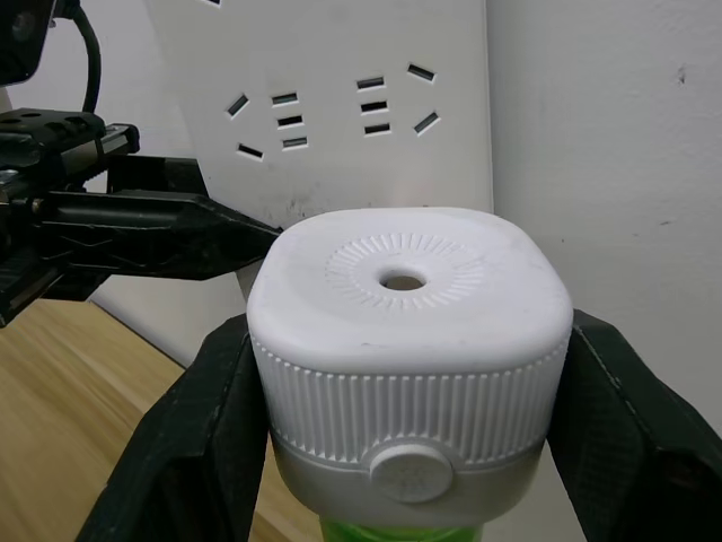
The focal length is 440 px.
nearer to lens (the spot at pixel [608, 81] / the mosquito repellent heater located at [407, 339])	The mosquito repellent heater located at [407, 339]
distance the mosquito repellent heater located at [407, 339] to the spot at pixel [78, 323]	22 in
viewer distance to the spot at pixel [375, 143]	5 in
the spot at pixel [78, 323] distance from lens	20 in
